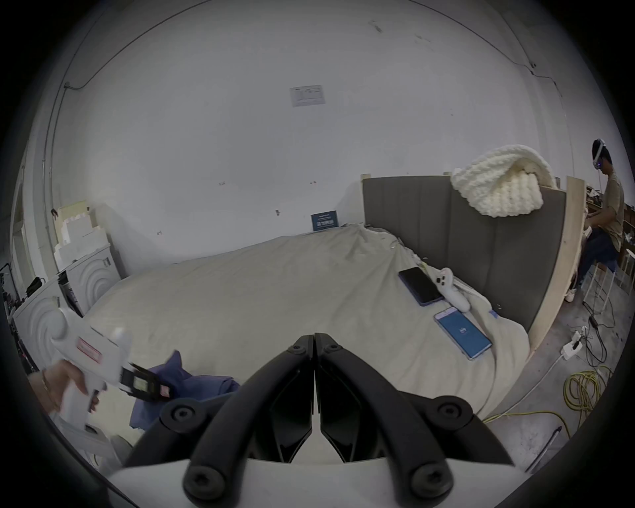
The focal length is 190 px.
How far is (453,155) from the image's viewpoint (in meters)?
1.243

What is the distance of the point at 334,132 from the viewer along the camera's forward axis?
110.0 cm

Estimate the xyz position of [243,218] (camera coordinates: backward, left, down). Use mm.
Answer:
(-1217, 513, -252)

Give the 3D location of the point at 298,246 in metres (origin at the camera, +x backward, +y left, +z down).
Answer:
(-1.006, 0.105, -0.042)

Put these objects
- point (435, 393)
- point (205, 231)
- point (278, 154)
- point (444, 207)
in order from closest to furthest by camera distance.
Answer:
point (435, 393) → point (444, 207) → point (278, 154) → point (205, 231)

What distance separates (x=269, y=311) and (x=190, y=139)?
1.303m

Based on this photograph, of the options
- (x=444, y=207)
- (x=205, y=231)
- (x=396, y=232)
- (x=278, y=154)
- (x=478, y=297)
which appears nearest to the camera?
(x=478, y=297)

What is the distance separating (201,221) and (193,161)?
438 millimetres

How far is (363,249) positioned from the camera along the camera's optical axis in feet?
2.608

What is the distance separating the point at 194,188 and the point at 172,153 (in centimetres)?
34.1

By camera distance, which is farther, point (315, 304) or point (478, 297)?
point (315, 304)

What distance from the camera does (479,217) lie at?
334 mm

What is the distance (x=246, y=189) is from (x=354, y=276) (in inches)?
37.64

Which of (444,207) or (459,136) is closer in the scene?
(444,207)

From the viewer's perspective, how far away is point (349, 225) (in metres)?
1.208

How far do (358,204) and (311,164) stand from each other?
0.438 m

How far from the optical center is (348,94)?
3.291 ft

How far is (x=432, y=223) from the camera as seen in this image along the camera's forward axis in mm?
534

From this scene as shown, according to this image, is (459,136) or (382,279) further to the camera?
(459,136)

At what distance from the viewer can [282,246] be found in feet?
3.519

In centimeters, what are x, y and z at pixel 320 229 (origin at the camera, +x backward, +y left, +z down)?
(-132.0, -2.1, -18.1)

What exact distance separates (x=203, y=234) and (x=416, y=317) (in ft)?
4.507

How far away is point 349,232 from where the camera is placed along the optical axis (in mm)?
1051
